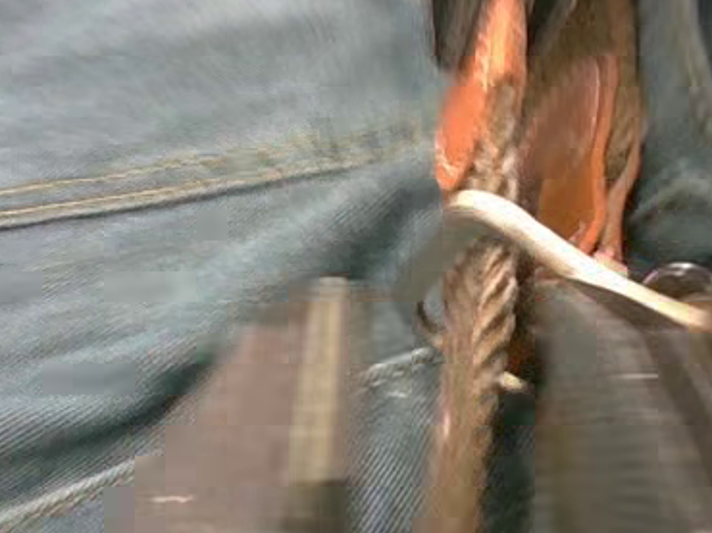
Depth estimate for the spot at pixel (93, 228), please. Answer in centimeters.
17.8 cm from the camera.
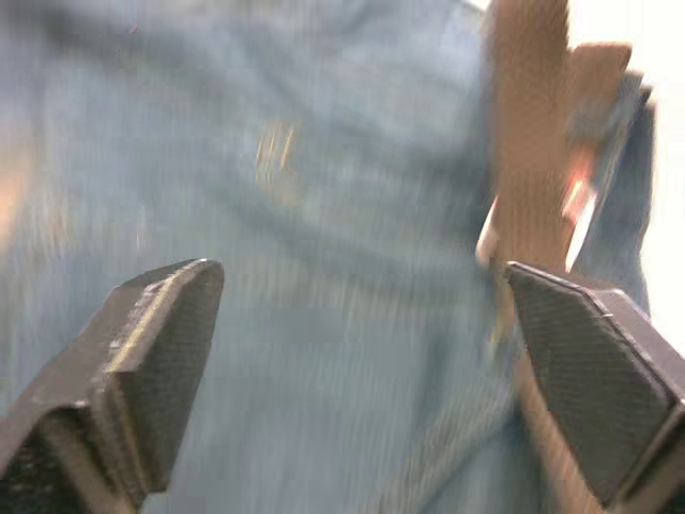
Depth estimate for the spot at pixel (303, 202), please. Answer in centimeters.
20.6 cm from the camera.
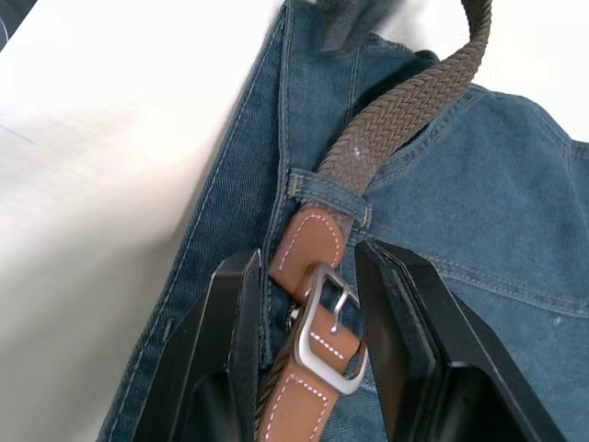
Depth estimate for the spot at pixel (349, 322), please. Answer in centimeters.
15.6 cm from the camera.
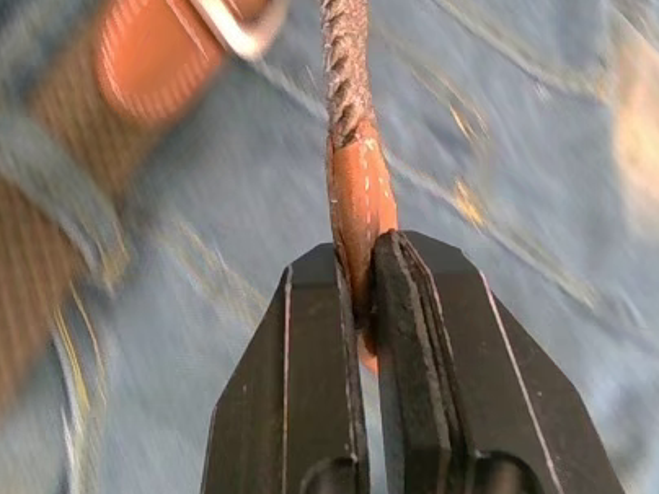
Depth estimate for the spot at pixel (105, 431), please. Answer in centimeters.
16.7 cm from the camera.
